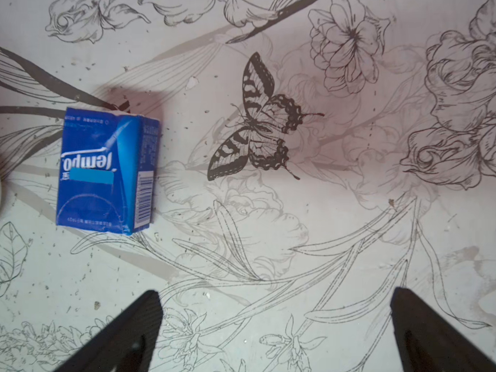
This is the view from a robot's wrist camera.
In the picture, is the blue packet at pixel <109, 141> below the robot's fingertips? No.
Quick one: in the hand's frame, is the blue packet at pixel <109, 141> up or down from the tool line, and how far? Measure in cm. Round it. It's 3 centimetres up in the gripper's frame.
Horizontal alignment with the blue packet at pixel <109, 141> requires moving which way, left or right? Looks like left.
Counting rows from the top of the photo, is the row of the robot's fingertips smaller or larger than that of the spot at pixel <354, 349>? The row number is smaller for the robot's fingertips.
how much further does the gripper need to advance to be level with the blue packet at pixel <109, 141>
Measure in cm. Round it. 8 centimetres in the pointing direction.
